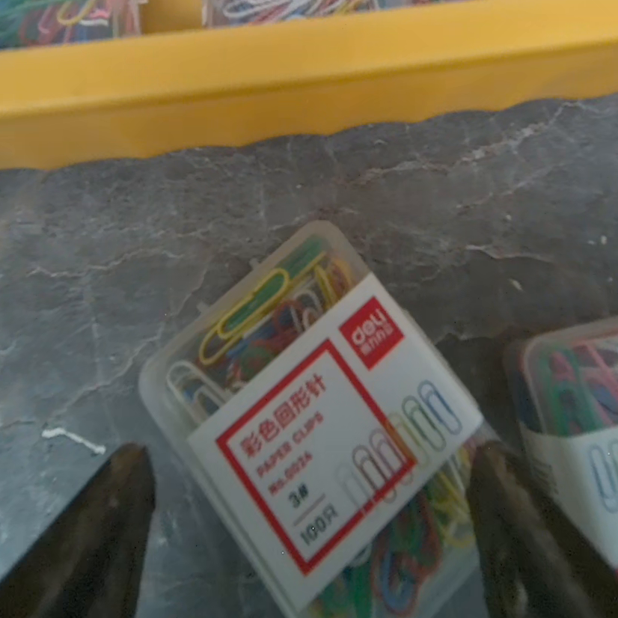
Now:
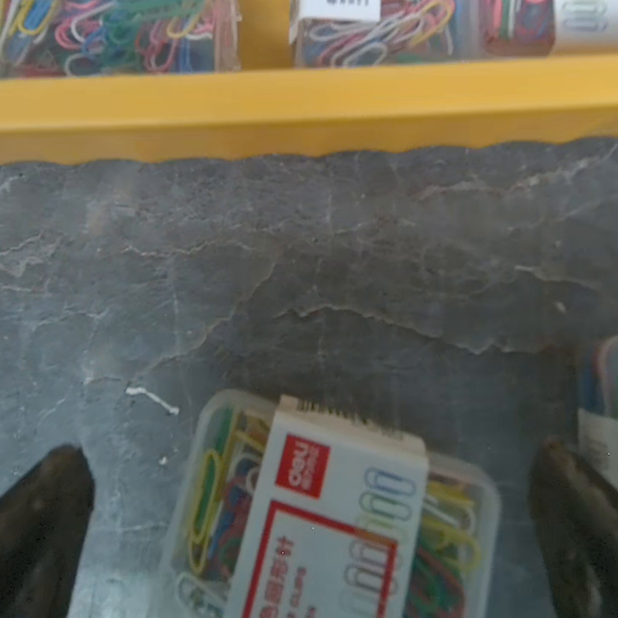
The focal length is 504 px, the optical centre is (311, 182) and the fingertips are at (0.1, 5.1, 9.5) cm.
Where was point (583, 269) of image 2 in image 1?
[536, 242]
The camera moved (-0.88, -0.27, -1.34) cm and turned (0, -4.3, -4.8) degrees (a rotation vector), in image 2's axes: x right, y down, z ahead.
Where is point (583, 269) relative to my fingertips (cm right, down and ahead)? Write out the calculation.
In image 1: (536, 242)
Lens distortion: small
Without the rotation = (536, 242) rotated by (0, 4.3, 4.8) degrees = (577, 265)
Shift in x = 577 - 583 = -6 px, too small to triangulate
Estimated depth ~ 14.5 cm
Right of the camera = (x - centre x) * depth / focal length = (583 - 311) * 14.5 / 504 = 7.8 cm
Down from the camera = (y - centre y) * depth / focal length = (269 - 182) * 14.5 / 504 = 2.5 cm
From the fingertips = (right, down, depth) - fingertips = (7.8, 2.5, 14.5) - (0.1, 5.1, 9.5) = (7.7, -2.6, 5.0) cm
Is that point where the fingertips would close? no
